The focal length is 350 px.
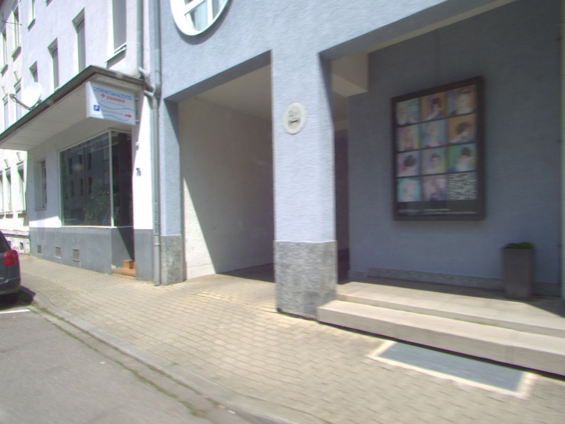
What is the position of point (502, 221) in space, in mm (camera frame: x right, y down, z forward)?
(2941, 117, 4593)

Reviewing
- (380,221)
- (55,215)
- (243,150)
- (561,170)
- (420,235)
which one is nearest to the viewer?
(561,170)

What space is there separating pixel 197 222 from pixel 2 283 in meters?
3.54

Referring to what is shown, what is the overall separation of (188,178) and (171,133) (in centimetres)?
102

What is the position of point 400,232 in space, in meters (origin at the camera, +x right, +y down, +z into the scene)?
(1.90, 0.32, 5.56)

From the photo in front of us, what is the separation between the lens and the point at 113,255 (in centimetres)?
871

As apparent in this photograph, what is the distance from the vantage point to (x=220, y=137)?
857 cm

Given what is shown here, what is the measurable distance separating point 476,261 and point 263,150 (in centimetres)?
644

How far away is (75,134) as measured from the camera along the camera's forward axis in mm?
10409

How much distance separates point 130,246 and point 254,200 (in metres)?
3.35

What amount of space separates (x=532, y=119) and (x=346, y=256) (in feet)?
25.2

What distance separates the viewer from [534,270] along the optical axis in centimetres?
396

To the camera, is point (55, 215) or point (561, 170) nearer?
point (561, 170)

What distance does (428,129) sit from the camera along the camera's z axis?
5155 millimetres

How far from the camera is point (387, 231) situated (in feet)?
18.8

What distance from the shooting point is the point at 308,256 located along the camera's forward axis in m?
4.64

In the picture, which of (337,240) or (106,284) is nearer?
(337,240)

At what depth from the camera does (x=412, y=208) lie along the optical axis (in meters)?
5.27

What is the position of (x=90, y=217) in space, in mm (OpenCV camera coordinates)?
(-5856, 159, 10895)

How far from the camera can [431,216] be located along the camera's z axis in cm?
505

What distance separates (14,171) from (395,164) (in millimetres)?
17763

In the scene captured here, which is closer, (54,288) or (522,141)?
(522,141)

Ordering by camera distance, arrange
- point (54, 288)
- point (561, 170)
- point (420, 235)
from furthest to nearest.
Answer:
point (54, 288), point (420, 235), point (561, 170)
